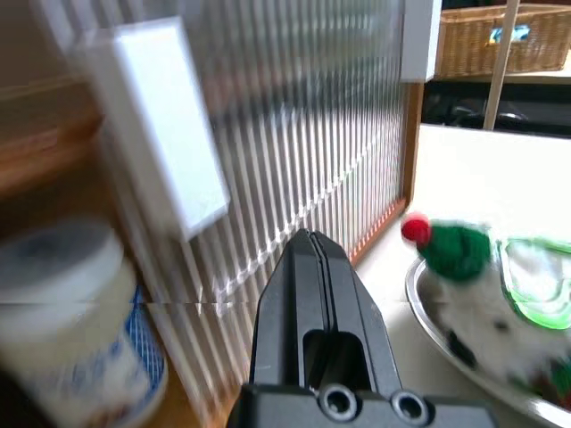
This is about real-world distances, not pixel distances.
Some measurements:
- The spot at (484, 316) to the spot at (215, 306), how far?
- 13.0 cm
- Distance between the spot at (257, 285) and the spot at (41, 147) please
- 10.8 cm
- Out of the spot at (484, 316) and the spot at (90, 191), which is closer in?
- The spot at (90, 191)
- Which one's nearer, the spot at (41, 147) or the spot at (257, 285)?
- The spot at (41, 147)
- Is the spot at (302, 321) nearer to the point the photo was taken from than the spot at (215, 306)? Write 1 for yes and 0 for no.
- 1
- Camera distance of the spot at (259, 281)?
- 17.5 cm
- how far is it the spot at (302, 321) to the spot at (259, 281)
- 10.7 cm
